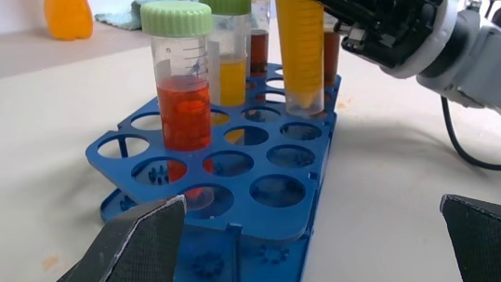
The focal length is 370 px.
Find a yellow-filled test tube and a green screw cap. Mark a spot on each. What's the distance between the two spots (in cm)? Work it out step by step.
Yellow-filled test tube: pixel (299, 12), depth ≈ 22.1 cm
Green screw cap: pixel (164, 19), depth ≈ 16.9 cm
Difference across the image ≈ 7.0 cm
Depth difference = 22.1 - 16.9 = 5.2 cm
Straight-line distance = √(difference across the image² + depth difference²) = √(7.0² + 5.2²) = 8.7 cm
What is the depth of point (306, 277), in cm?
19.5
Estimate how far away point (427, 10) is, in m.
0.223
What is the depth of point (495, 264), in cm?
7.8
